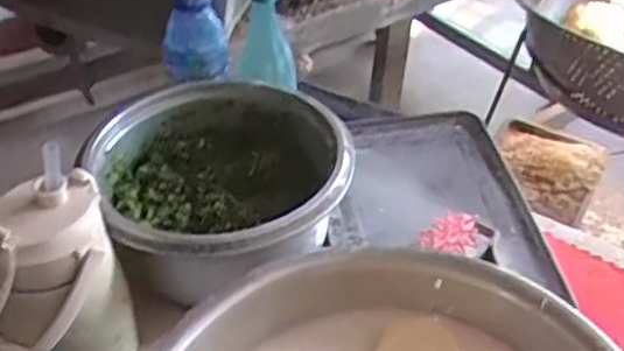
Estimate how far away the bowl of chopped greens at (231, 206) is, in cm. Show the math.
Edge pixels: (108, 231), (344, 123)
Real span ~ 25.7 cm
Span in the image = sqrt((344 - 108)**2 + (231 - 123)**2) = 260 px
Focal length ~ 750 px
Depth = focal length * real span / span in the image = 750 * 25.7 / 260 = 74.1 cm
